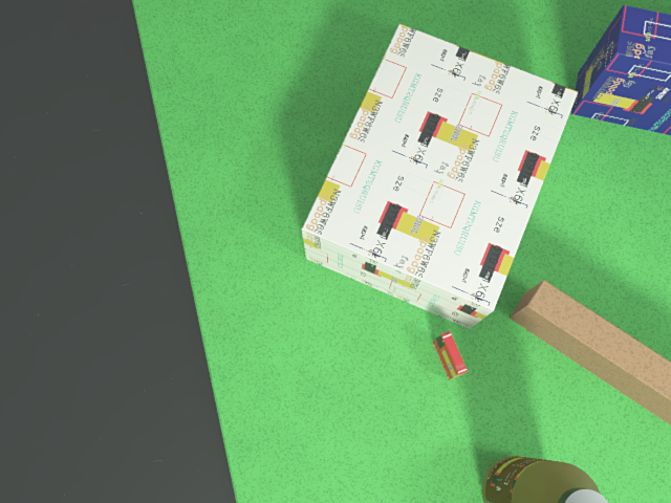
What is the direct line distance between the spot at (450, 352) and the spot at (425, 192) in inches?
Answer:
about 5.2 in
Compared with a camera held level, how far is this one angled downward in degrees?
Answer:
about 75 degrees
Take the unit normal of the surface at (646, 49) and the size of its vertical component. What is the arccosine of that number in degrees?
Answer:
about 0 degrees
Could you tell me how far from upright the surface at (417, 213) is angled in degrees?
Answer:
about 90 degrees
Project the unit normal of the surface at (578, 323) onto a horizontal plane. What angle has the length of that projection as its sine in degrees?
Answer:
about 0 degrees
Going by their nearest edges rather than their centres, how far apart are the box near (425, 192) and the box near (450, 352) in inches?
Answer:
about 0.8 in
